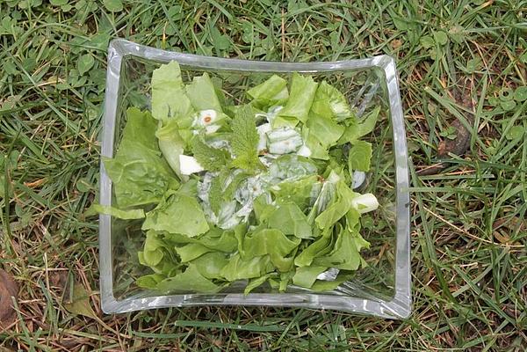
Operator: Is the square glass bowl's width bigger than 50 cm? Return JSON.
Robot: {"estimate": false}
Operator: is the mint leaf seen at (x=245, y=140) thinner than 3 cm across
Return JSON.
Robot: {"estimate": true}
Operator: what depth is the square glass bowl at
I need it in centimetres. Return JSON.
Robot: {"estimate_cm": 76.2}
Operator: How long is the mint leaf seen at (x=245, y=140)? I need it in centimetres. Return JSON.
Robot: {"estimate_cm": 4.0}
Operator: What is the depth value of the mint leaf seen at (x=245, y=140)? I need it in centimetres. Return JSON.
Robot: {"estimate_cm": 68.8}
